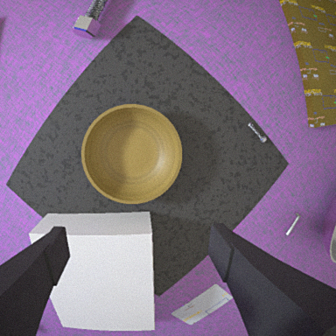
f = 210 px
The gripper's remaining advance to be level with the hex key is 11 cm.
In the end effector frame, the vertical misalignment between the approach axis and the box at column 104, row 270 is 7 cm down.
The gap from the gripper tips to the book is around 32 cm.
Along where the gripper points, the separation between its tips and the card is 12 cm.
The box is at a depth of 19 cm.
